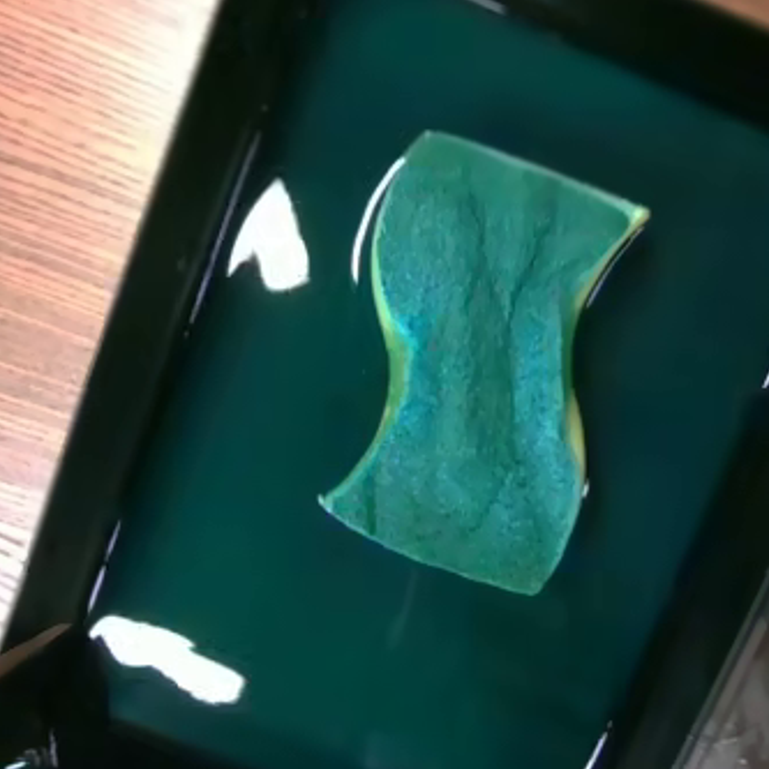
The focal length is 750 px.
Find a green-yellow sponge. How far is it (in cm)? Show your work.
Pixel: (502, 236)
Endpoints: (431, 565), (524, 162)
Apparent size = √((524 - 431)² + (565 - 162)²) = 414 px
Real size ≈ 11.1 cm
Distance = focal length · real size / apparent size = 750 · 11.1 / 414 = 20.1 cm
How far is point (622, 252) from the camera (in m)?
0.225
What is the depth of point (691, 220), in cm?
22.4
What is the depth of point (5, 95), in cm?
22.4
